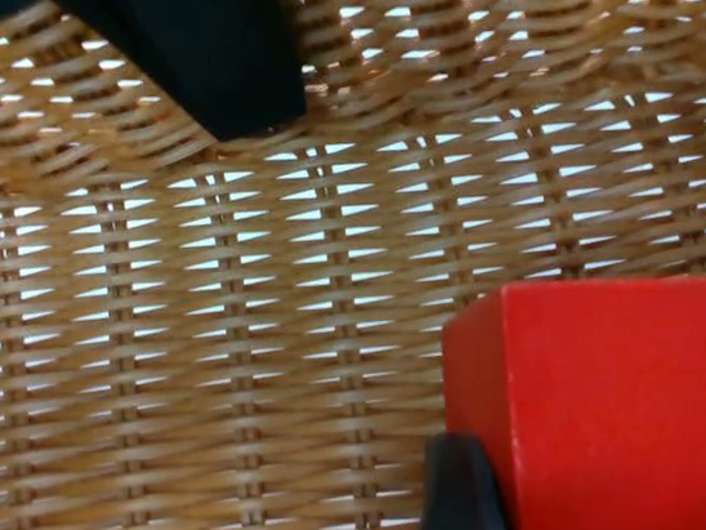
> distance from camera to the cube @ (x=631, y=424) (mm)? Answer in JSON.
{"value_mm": 91}
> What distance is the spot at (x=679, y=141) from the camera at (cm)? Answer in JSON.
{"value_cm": 18.1}
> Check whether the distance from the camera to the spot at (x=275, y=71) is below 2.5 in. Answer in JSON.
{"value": false}
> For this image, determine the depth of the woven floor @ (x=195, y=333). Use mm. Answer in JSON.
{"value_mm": 182}
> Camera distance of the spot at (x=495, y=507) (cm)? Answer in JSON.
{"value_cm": 9.1}
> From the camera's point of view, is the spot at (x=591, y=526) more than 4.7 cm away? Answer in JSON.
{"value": true}
